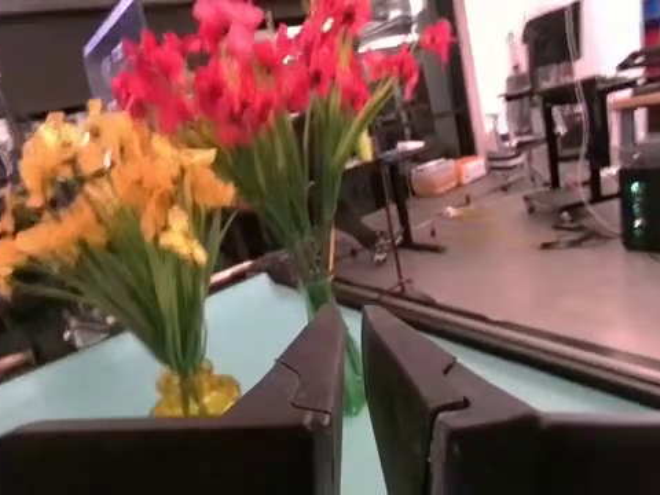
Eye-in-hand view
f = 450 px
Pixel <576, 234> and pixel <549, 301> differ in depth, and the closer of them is pixel <549, 301>.
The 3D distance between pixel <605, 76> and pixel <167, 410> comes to 3.34 metres.
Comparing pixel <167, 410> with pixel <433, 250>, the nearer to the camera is pixel <167, 410>.
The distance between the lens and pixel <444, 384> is 0.07 metres.
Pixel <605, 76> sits 2.84 metres from the camera.
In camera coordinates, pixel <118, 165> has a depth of 0.28 metres.
